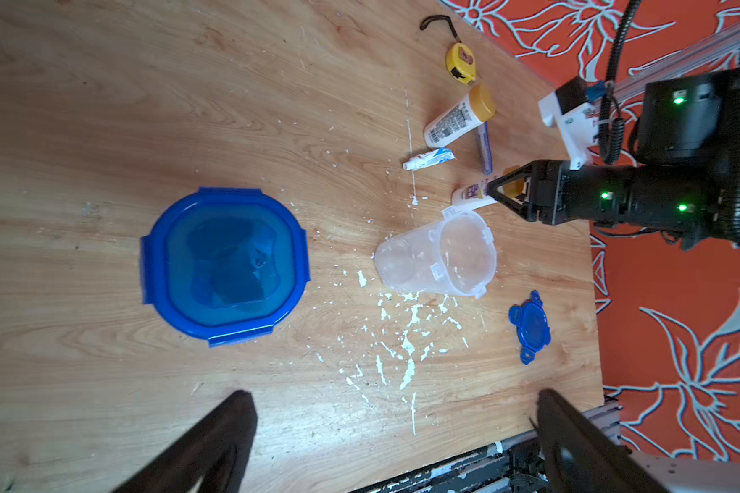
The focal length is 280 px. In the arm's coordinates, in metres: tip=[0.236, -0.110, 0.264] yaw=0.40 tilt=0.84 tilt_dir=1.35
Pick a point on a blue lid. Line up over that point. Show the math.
Blue lid: pixel (224, 247)
Going straight down, the gripper lands at: (268, 332)
Error right in the image ≈ -0.050 m
Error up in the image ≈ 0.061 m
Image right, in the arm's axes = (cos(yaw), sin(yaw)) = (cos(0.40), sin(0.40)) = (0.921, 0.389)
Image up, in the arm's axes = (-sin(yaw), cos(yaw)) = (-0.389, 0.921)
Move = error right × image right + error up × image up = -0.050 × (0.921, 0.389) + 0.061 × (-0.389, 0.921) = (-0.070, 0.037) m
Goal = tip + move = (0.236, -0.110) + (-0.070, 0.037) = (0.166, -0.073) m
Distance to move = √((-0.070)² + 0.037²) = 0.079 m
Lined up already (within 0.02 m)? 0.079 ≥ 0.02, so no
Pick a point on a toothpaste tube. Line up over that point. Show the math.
Toothpaste tube: pixel (442, 154)
Going straight down, the gripper lands at: (268, 332)
Error right in the image ≈ 0.233 m
Error up in the image ≈ 0.241 m
Image right, in the arm's axes = (cos(yaw), sin(yaw)) = (cos(0.40), sin(0.40)) = (0.921, 0.389)
Image up, in the arm's axes = (-sin(yaw), cos(yaw)) = (-0.389, 0.921)
Move = error right × image right + error up × image up = 0.233 × (0.921, 0.389) + 0.241 × (-0.389, 0.921) = (0.121, 0.313) m
Goal = tip + move = (0.236, -0.110) + (0.121, 0.313) = (0.357, 0.203) m
Distance to move = √(0.121² + 0.313²) = 0.336 m
Lined up already (within 0.02 m)? 0.336 ≥ 0.02, so no
